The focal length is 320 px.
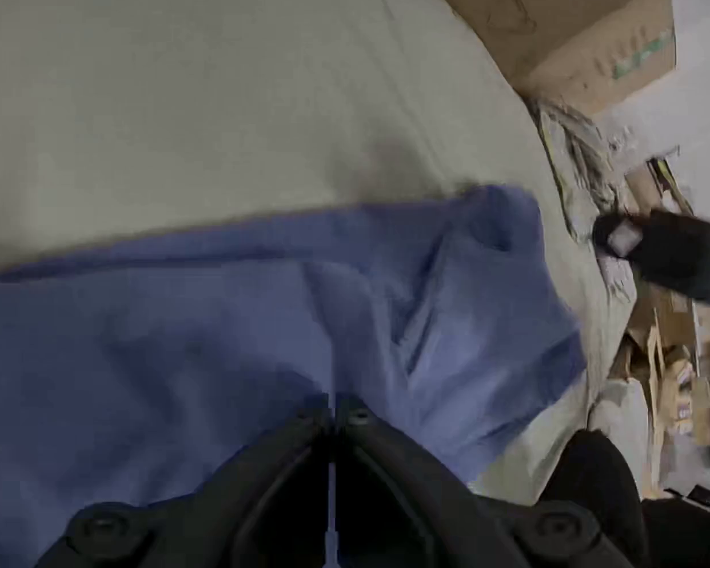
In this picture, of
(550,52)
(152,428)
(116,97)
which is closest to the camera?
(152,428)

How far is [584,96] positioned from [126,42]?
3.307ft

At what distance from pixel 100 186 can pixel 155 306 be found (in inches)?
2.46

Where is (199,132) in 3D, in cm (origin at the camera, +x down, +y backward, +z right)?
(-8.0, -14.6, -8.2)

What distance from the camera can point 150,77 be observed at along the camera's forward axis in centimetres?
13.6

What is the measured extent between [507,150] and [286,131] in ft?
1.092

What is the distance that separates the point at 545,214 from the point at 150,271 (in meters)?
0.463

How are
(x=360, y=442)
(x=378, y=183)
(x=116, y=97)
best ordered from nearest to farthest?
(x=360, y=442), (x=116, y=97), (x=378, y=183)

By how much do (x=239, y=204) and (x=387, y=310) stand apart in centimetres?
9.4

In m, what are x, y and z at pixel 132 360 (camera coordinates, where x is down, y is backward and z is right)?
(0.031, -0.104, -0.085)

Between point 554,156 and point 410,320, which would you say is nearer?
point 410,320

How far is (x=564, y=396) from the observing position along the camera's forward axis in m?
0.298

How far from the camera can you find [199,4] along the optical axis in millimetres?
169

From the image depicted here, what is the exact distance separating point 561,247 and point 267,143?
0.424 m

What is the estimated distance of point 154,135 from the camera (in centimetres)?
13.1

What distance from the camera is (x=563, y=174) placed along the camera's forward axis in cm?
50.0

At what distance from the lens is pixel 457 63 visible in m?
0.405

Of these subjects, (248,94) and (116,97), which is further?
(248,94)

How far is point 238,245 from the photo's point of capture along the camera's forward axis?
14.2 centimetres

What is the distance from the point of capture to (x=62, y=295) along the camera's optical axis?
0.092m

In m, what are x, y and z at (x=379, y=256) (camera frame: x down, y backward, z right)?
(-0.015, -0.180, 0.014)

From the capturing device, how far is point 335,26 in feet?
0.830

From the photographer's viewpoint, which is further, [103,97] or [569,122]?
[569,122]
